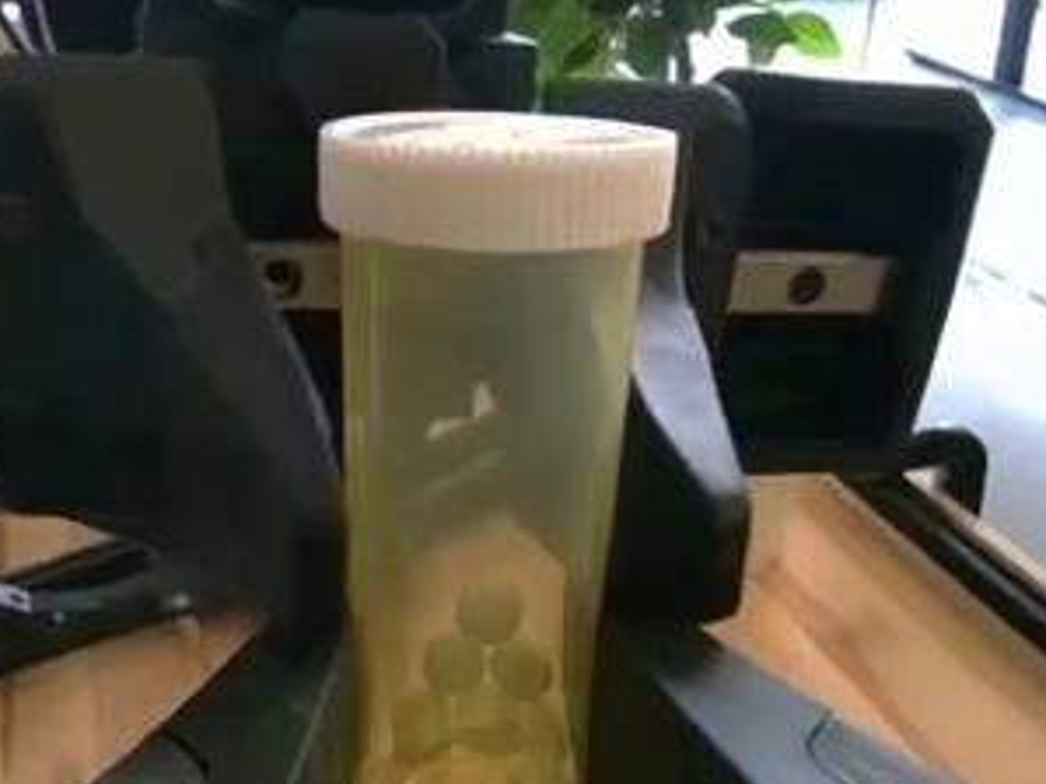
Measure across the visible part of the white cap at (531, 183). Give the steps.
Real size ≈ 2.7 cm
Edge pixels: (318, 173), (674, 190)
Size in pixels = √((674 - 318)² + (190 - 173)²) = 356 px
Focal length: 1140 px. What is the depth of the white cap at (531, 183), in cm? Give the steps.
Depth = focal length × real size / size in pixels = 1140 × 2.7 / 356 = 8.6 cm
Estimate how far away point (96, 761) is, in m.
0.64
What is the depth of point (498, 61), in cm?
15.4
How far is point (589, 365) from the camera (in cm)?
8.7
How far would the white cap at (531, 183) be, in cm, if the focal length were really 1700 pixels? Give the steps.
Depth = focal length × real size / size in pixels = 1700 × 2.7 / 356 = 12.9 cm
